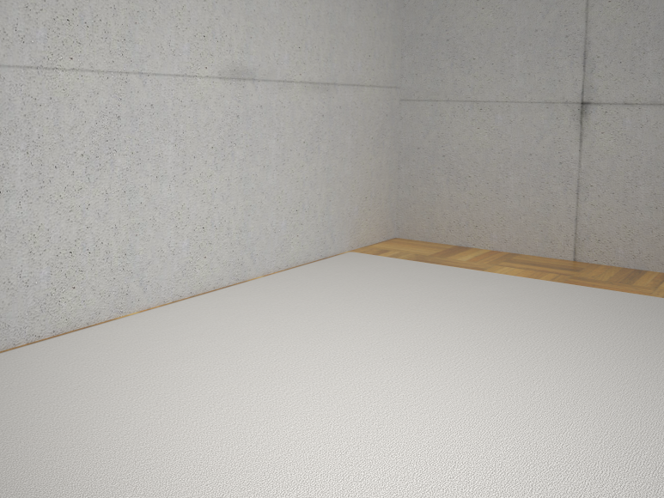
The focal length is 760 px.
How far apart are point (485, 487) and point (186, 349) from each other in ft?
4.99

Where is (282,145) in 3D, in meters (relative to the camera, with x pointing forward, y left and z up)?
(4.66, 0.31, 0.64)

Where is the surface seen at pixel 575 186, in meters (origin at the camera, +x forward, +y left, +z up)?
(5.23, -1.68, 0.43)

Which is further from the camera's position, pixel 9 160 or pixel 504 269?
pixel 504 269

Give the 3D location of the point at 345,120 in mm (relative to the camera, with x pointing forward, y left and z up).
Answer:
(5239, -96, 895)

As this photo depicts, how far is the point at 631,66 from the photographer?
16.1 ft

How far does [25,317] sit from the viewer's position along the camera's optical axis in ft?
10.8

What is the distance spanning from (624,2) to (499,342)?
2.70 metres

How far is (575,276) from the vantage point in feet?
15.9

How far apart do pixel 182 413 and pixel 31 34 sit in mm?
1699

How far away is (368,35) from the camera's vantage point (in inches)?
211

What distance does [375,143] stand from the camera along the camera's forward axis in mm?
5627

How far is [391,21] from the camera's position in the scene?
5.61 m

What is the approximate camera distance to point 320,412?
268cm

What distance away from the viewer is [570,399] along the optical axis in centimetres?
286

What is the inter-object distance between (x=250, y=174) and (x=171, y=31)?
3.31ft

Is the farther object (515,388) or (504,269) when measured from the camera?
(504,269)

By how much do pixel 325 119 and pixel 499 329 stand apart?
2.01 m

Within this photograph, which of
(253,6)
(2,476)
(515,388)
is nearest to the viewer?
(2,476)

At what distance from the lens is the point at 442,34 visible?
18.3ft

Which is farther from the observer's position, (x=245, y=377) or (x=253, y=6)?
(x=253, y=6)

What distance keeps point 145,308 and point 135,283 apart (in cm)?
16

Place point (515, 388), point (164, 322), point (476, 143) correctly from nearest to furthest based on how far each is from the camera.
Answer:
point (515, 388)
point (164, 322)
point (476, 143)
